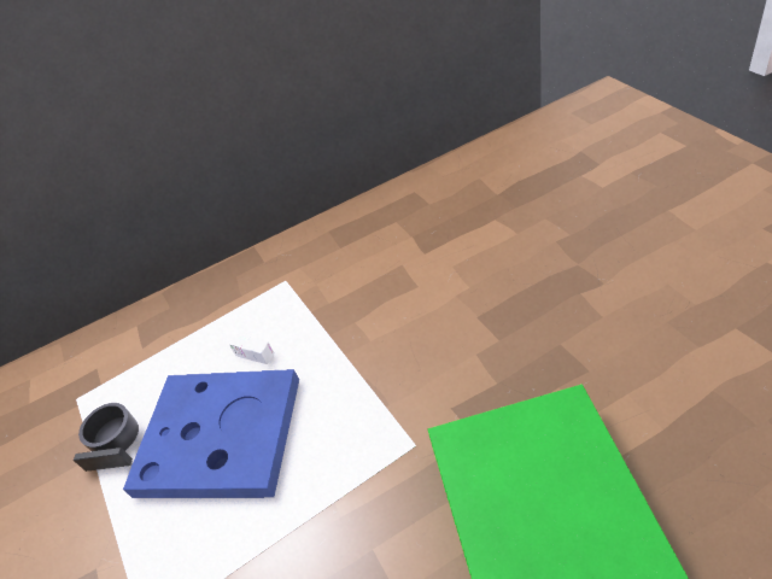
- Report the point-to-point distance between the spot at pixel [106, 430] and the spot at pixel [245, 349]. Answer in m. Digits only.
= 0.19
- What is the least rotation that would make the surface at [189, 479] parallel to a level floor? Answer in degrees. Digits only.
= 0
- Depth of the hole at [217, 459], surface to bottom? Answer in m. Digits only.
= 0.02
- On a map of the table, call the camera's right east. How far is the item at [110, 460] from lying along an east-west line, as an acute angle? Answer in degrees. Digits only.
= 2
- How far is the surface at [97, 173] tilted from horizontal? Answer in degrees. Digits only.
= 90
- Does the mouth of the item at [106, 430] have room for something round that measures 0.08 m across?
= no
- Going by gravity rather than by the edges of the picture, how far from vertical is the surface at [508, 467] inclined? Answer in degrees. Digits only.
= 90
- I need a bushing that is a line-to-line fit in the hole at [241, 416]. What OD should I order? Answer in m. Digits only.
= 0.05
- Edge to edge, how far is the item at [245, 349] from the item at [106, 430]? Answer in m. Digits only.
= 0.14
